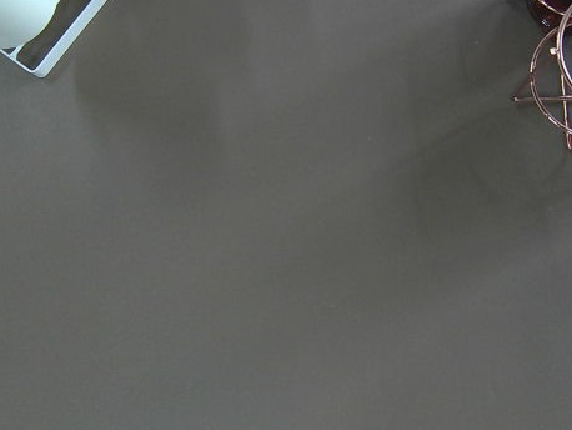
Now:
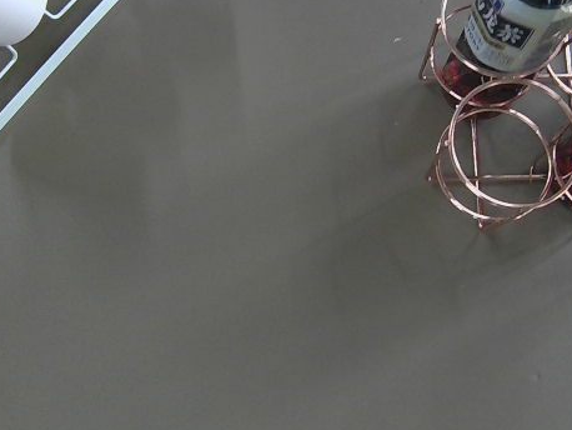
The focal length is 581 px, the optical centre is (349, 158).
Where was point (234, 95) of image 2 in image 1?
[304, 15]
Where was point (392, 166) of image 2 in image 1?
[474, 88]
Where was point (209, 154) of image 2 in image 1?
[281, 77]
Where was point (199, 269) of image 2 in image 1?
[276, 195]
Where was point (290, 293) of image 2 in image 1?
[371, 218]
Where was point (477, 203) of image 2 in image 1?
[565, 124]
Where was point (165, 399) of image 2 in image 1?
[248, 325]
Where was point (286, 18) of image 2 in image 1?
out of view
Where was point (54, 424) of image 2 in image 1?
[137, 351]
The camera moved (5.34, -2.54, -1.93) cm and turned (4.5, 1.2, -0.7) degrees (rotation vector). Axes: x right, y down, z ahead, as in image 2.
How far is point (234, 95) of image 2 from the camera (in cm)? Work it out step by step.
In image 1: (304, 15)
Lens distortion: small
Without the rotation = (304, 15) rotated by (-4.5, -1.2, 0.7) degrees = (294, 62)
Shift in x = 294 - 234 = 60 px
Pixels from centre = 294 - 349 = -55 px
Depth = (focal length * move right - pixels from centre * move ahead) / shift = (581 * 5.34 - (-55) * (-1.93)) / 60 = (3102.54 - 106.15) / 60 = 2996.39 / 60 = 49.9 cm
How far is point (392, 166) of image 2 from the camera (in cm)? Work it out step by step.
In image 1: (474, 88)
Lens distortion: small
Without the rotation = (474, 88) rotated by (-4.5, -1.2, 0.7) degrees = (461, 136)
Shift in x = 461 - 392 = 69 px
Pixels from centre = 461 - 349 = 112 px
Depth = (focal length * move right - pixels from centre * move ahead) / shift = (581 * 5.34 - 112 * (-1.93)) / 69 = (3102.54 - (-216.16)) / 69 = 3318.7 / 69 = 48.1 cm
